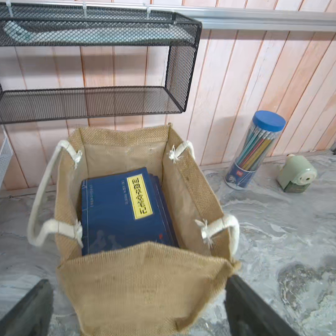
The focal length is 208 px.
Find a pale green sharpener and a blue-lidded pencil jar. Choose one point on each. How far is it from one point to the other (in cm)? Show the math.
Pale green sharpener: pixel (298, 174), depth ≈ 54.8 cm
Blue-lidded pencil jar: pixel (256, 151), depth ≈ 50.7 cm
Difference in the image plane ≈ 14.4 cm
Depth difference = 54.8 − 50.7 = 4.1 cm
Total distance = √(difference in the image plane² + depth difference²) = √(14.4² + 4.1²) = 15.0 cm
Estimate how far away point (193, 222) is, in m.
0.284
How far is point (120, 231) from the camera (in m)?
0.326
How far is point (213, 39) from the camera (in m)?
0.466
